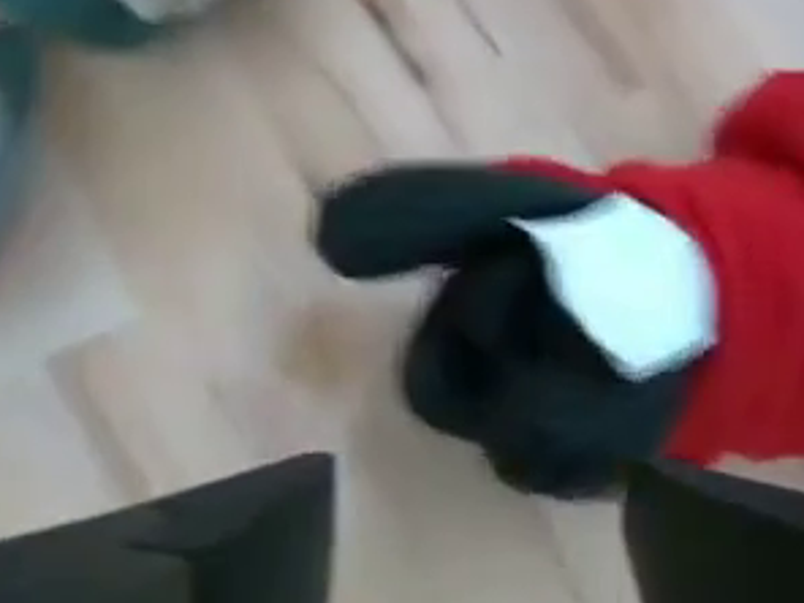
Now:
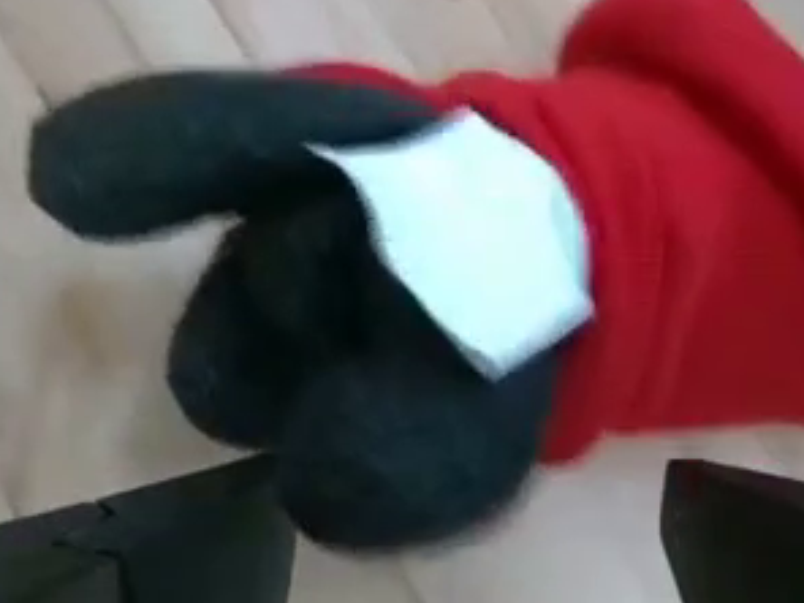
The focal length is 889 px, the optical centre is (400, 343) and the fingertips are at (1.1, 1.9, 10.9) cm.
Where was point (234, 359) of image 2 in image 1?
[443, 365]
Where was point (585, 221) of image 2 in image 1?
[712, 275]
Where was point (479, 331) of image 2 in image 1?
[622, 347]
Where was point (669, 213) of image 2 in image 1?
[784, 272]
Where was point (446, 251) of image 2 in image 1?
[603, 292]
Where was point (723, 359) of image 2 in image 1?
out of view
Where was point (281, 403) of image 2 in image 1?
[479, 392]
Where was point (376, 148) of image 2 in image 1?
[554, 219]
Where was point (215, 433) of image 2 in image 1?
[428, 417]
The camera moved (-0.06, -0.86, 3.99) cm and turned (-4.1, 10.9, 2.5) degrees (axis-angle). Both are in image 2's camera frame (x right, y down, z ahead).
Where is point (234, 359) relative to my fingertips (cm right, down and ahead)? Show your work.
Match in image 1: (443, 365)
Lens distortion: small
With the camera's turn undone = (443, 365) rotated by (4.1, -10.9, -2.5) degrees = (272, 303)
Shift in y = 303 − 359 = -56 px
Pixels from centre = 303 − 343 = -40 px
Depth = (focal length × move down − pixels from centre × move ahead) ÷ shift = (889 × (-0.86) − (-40) × 3.99) ÷ (-56) = (-764.54 − (-159.6)) ÷ (-56) = -604.94 ÷ (-56) = 10.8 cm
Right of the camera = (x − centre x) × depth ÷ focal length = (234 − 400) × 10.8 ÷ 889 = -2.0 cm
Down from the camera = (y − centre y) × depth ÷ focal length = (359 − 343) × 10.8 ÷ 889 = 0.2 cm
Offset = (right, down, depth) − fingertips = (-2.0, 0.2, 10.8) − (1.1, 1.9, 10.9) = (-3.1, -1.7, -0.1) cm
Is that point where the fingertips would close? maybe
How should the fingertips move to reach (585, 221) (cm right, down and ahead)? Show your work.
Match in image 1: (712, 275)
Lens distortion: small
With the camera's turn undone = (712, 275) rotated by (4.1, -10.9, -2.5) degrees = (529, 206)
Shift in x = 529 − 585 = -56 px
Pixels from centre = 529 − 400 = 129 px
Depth = (focal length × move right − pixels from centre × move ahead) ÷ shift = (889 × (-0.06) − 129 × 3.99) ÷ (-56) = (-53.34 − 514.71) ÷ (-56) = -568.05 ÷ (-56) = 10.1 cm
Right of the camera = (x − centre x) × depth ÷ focal length = (585 − 400) × 10.1 ÷ 889 = 2.1 cm
Down from the camera = (y − centre y) × depth ÷ focal length = (221 − 343) × 10.1 ÷ 889 = -1.4 cm
Offset = (right, down, depth) − fingertips = (2.1, -1.4, 10.1) − (1.1, 1.9, 10.9) = (1.0, -3.3, -0.8) cm
Is that point where the fingertips would close? no
